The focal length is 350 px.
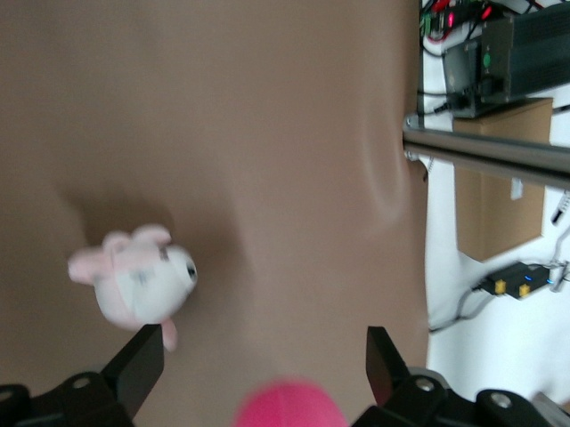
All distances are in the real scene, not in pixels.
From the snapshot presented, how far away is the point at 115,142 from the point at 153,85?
3.66 inches

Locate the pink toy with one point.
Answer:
(290, 409)

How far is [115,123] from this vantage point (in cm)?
45.6

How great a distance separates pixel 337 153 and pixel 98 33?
375 millimetres

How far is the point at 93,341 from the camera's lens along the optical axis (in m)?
0.56

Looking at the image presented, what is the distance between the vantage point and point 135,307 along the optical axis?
0.40 metres

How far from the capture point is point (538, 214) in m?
0.72

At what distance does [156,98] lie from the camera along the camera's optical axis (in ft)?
1.51

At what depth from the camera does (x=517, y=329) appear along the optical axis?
0.93m

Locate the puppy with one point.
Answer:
[134,285]

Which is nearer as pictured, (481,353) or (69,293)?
(69,293)

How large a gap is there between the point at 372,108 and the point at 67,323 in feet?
1.97

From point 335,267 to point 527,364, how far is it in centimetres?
77.7

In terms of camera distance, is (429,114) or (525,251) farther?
(525,251)

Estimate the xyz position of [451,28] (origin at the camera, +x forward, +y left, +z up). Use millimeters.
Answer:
(579, -277, 320)

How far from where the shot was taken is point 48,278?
503mm

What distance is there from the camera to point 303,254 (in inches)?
24.78

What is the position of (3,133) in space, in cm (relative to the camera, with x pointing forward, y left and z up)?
(42.1, 35.0, 10.3)

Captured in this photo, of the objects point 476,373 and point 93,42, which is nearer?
point 93,42
